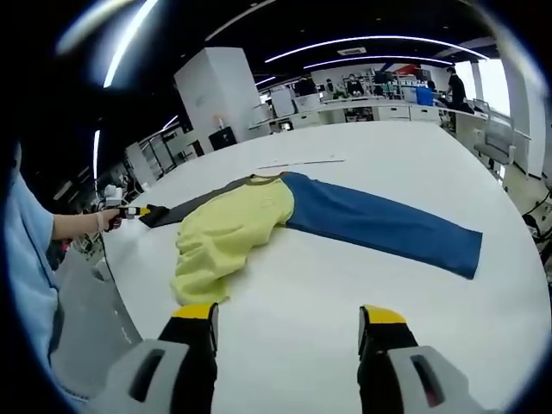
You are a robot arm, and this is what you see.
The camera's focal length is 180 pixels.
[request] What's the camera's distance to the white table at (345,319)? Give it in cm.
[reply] The depth is 15.4 centimeters.
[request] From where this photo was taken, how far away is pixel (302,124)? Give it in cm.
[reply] Its depth is about 218.0 centimeters.
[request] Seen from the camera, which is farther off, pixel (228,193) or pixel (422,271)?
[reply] That's pixel (228,193).
